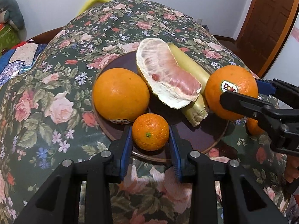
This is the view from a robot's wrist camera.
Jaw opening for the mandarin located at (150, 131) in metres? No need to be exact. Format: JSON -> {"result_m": 0.03}
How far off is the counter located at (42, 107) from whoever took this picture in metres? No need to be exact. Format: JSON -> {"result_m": 0.13}
